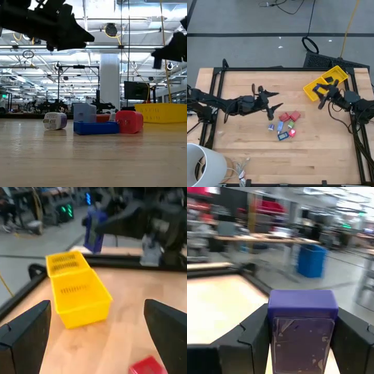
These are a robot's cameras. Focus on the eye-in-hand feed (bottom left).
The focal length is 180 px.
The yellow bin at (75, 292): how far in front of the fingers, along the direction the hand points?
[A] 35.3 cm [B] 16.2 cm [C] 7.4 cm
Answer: A
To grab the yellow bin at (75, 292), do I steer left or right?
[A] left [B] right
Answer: A
